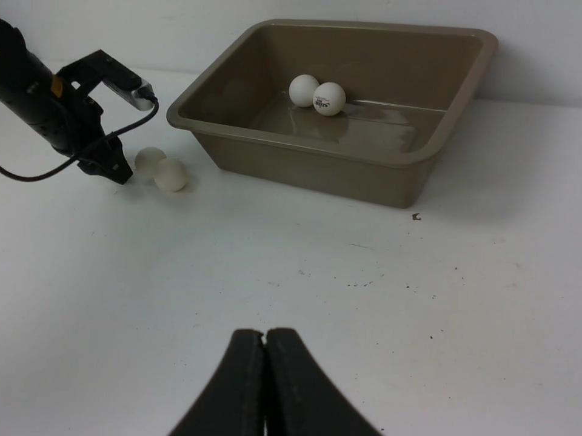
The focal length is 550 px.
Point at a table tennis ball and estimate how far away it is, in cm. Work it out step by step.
Pixel: (305, 83)
Opposite edges: (297, 105), (307, 74)
Apparent size = sqrt((307 - 297)^2 + (105 - 74)^2) = 33 px
Physical size ≈ 4.0 cm
Depth = focal length * physical size / apparent size = 550 * 4.0 / 33 = 66.7 cm
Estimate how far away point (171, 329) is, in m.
0.518
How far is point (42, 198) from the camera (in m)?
0.715
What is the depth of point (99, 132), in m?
0.612
